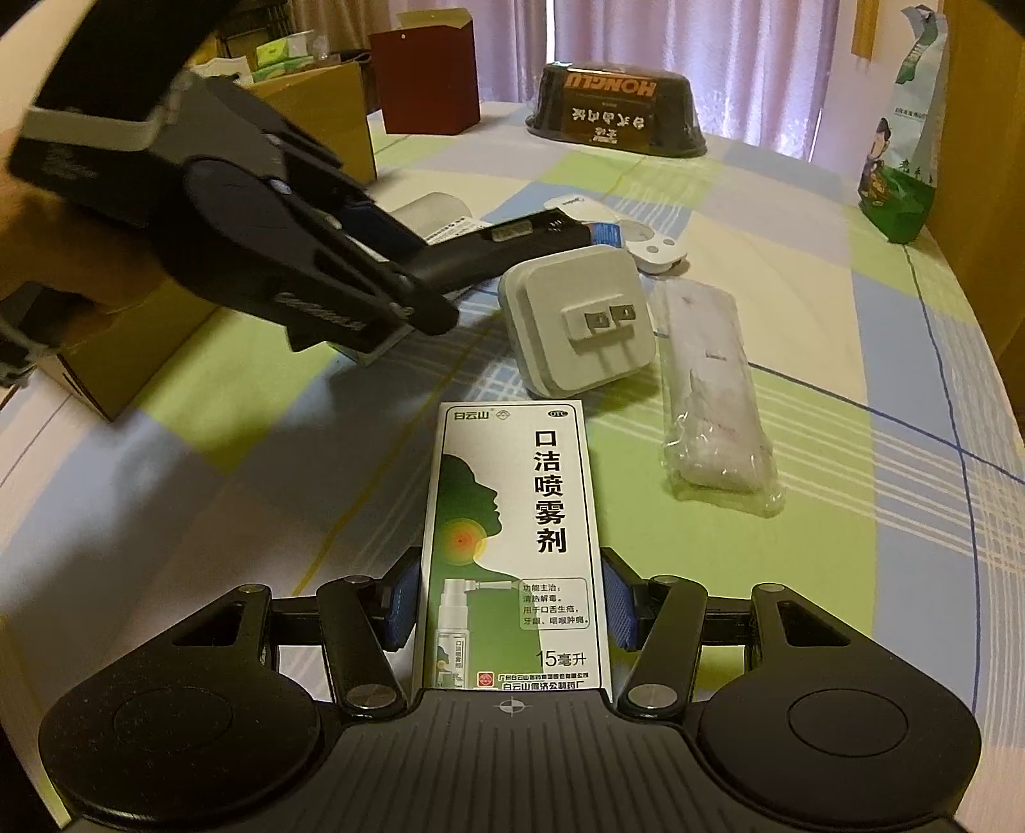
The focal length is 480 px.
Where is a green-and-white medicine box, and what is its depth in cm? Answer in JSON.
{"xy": [510, 591], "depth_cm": 12.1}
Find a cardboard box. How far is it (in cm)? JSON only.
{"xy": [425, 62], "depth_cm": 41.3}
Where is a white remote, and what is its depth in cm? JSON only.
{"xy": [656, 252], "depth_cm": 28.2}
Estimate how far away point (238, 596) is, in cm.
8.1
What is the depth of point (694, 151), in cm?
43.2
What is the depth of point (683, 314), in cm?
24.5
